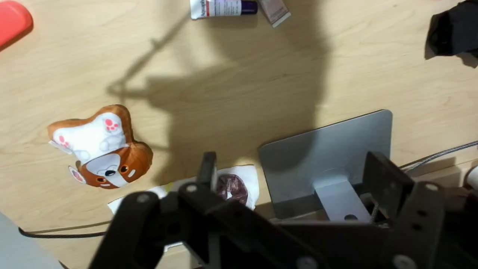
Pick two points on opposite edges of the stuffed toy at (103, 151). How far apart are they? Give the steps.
True size ≈ 11.3 cm
Edge pixels: (84, 118), (123, 185)
Size in the image = √((123 - 84)² + (185 - 118)²) = 78 px
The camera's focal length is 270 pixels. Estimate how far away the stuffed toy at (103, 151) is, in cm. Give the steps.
Depth = focal length · true size / size in the image = 270 · 11.3 / 78 = 39.1 cm
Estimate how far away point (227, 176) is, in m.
0.50
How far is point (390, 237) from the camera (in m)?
0.08
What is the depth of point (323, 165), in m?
0.52
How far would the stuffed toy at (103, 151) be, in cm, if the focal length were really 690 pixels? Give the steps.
Depth = focal length · true size / size in the image = 690 · 11.3 / 78 = 100.0 cm
